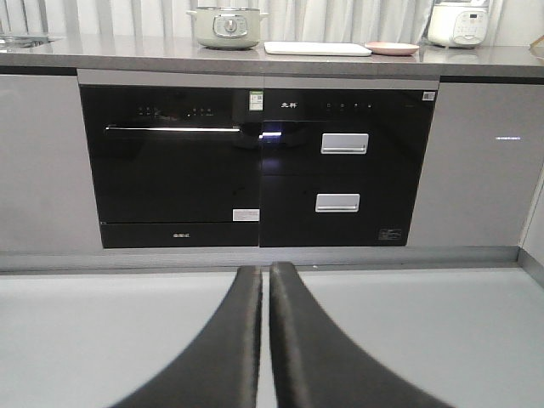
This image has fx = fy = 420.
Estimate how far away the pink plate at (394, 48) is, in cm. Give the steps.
True size ≈ 17.9 cm
Edges: (365, 47), (416, 50)
Size in the image = √((416 - 365)² + (50 - 47)²) = 51 px
Distance = focal length × true size / size in the image = 420 × 17.9 / 51 = 147.4 cm
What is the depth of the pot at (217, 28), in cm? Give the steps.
True size ≈ 23.7 cm
Edges: (194, 28), (259, 28)
Size in the image = 259 - 194 = 65 px
Distance = focal length × true size / size in the image = 420 × 23.7 / 65 = 153.1 cm
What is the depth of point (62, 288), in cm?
154.8
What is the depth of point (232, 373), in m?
0.067
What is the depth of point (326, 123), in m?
1.457
